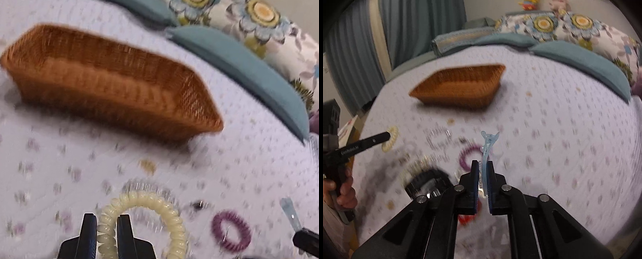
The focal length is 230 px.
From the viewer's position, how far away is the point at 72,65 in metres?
0.35

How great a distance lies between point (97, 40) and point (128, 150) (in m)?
0.21

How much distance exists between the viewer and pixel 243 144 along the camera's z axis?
0.45m

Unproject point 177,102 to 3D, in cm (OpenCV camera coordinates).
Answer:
(3.2, -4.7, 40.2)

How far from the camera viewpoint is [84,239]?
83mm

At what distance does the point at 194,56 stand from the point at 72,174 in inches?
27.57

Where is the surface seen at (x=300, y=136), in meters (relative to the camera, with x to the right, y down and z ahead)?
(0.515, 0.005, 0.725)

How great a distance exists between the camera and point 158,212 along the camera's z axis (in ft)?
0.46

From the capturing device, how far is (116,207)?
0.409 feet

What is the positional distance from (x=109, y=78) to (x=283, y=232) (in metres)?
0.37

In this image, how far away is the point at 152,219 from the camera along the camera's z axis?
0.689 feet

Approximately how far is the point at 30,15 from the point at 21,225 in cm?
59.0

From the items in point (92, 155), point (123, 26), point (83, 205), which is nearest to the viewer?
point (83, 205)

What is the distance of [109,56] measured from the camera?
0.38m

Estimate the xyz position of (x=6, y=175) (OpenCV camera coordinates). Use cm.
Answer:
(-12.6, 3.7, 16.0)

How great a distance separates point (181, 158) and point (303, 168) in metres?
0.49

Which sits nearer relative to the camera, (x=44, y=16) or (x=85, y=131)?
(x=85, y=131)

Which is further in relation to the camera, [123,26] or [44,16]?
[123,26]

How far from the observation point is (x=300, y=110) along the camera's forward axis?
2.463ft

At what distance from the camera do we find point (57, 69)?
1.074ft

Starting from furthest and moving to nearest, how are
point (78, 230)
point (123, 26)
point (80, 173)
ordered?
point (123, 26)
point (80, 173)
point (78, 230)

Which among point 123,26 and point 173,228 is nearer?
point 173,228
